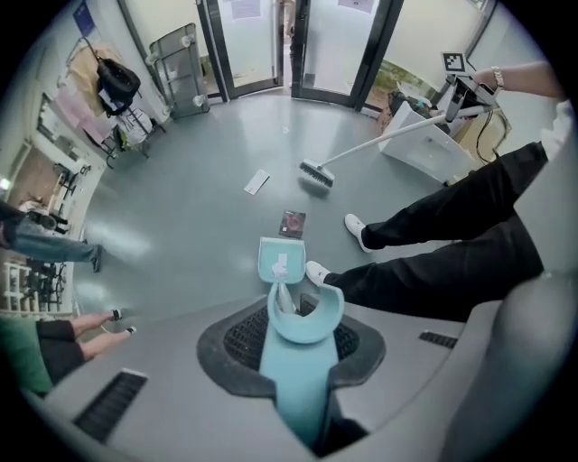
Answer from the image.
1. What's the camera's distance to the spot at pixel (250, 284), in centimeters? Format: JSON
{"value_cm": 77}
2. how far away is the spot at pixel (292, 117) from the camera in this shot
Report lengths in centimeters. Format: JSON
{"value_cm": 119}
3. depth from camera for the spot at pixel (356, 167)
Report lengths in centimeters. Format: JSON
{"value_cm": 105}
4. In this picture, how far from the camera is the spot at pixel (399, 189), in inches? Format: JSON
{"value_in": 40}
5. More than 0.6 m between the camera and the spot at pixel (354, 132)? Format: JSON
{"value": true}
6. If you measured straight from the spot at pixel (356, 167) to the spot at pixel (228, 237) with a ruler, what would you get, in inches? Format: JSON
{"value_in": 45}
